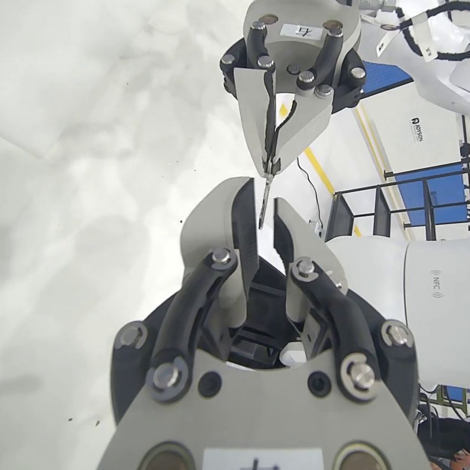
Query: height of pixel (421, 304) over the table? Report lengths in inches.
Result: 8 inches
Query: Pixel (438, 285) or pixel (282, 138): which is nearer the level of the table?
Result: pixel (282, 138)
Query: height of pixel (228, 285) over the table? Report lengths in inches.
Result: 6 inches
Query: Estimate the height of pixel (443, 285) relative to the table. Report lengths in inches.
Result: 9 inches
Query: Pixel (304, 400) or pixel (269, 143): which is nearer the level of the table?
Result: pixel (269, 143)
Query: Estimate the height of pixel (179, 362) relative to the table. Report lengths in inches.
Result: 6 inches
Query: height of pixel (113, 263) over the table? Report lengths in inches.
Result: 0 inches
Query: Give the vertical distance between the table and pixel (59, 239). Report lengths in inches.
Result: 0 inches
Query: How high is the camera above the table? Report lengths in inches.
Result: 9 inches
